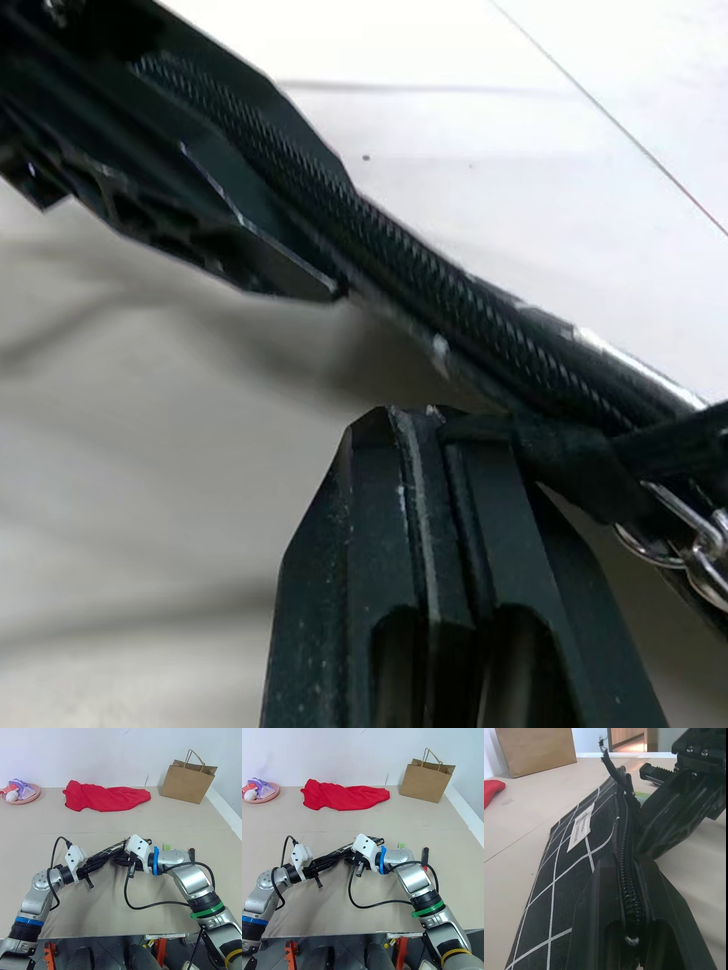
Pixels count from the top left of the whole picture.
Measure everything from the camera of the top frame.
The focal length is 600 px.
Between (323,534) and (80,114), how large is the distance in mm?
87

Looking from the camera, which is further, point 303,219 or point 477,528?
point 303,219

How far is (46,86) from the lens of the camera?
0.105 m

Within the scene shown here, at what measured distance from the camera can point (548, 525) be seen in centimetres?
6.7

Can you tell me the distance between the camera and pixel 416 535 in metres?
0.062

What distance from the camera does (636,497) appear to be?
7.1 centimetres

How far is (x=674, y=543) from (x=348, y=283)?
0.199 ft

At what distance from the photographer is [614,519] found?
73 mm

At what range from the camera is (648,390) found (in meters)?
0.074

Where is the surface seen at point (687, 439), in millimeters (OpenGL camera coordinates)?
(35, -8, -64)

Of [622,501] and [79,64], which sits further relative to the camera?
[79,64]

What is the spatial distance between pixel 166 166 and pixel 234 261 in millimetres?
20

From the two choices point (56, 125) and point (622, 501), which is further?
point (56, 125)

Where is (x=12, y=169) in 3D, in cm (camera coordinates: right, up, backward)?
(-7.1, 3.9, -11.8)

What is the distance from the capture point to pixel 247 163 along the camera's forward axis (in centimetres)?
10.3

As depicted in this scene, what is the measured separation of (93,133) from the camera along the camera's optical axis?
4.03 inches

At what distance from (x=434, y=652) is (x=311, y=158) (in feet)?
0.260
